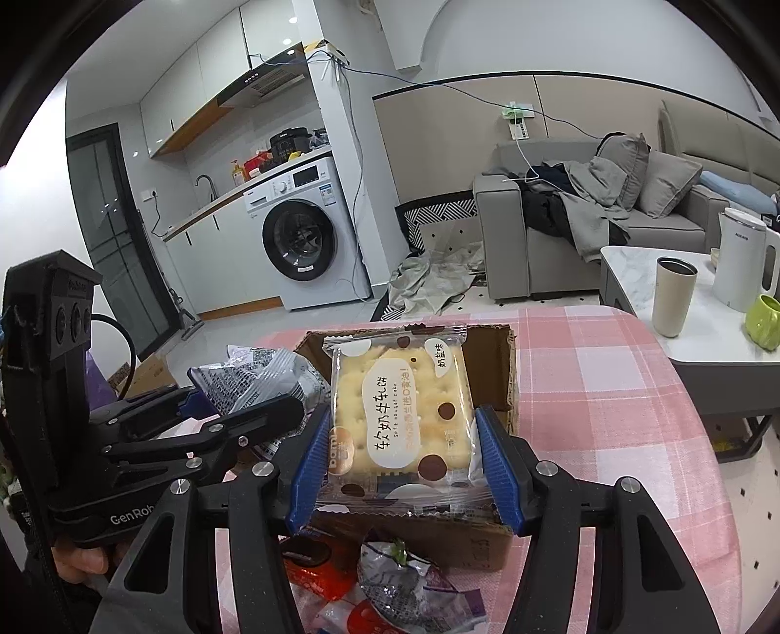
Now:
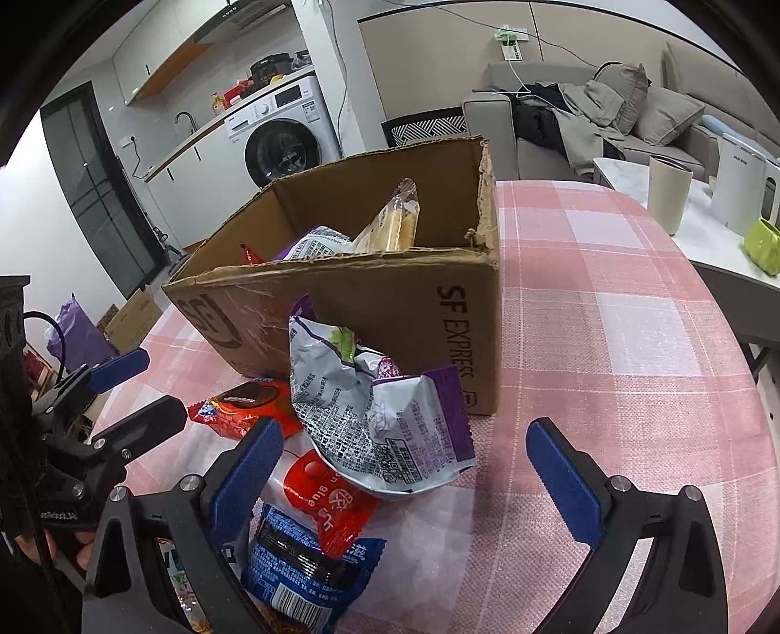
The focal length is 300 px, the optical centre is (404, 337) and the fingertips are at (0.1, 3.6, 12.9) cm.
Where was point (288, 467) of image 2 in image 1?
[348, 612]
